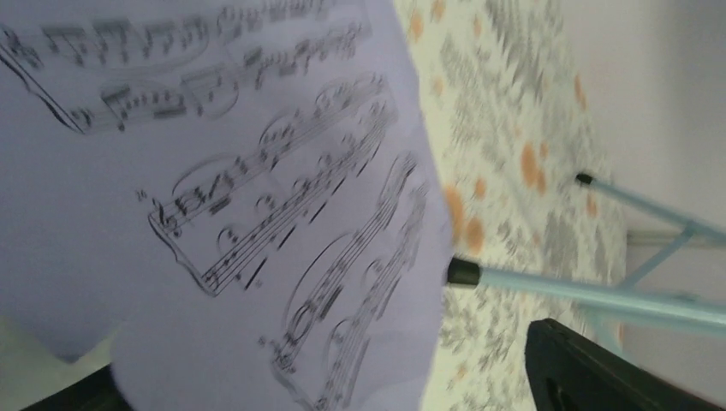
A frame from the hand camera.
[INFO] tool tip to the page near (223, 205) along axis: 47 mm
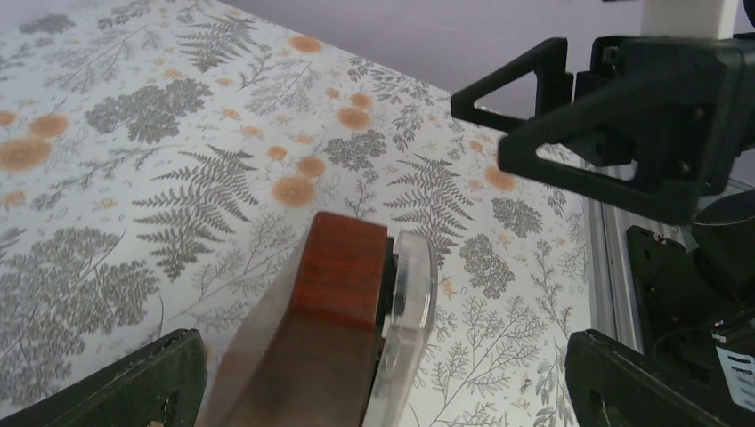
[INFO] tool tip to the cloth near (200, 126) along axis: 338 mm
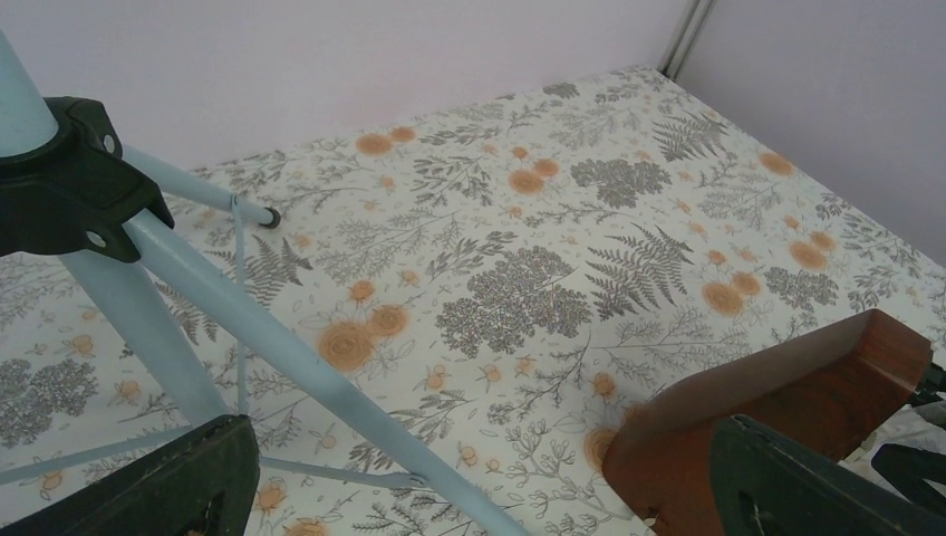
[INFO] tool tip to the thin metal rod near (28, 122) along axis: 53 mm
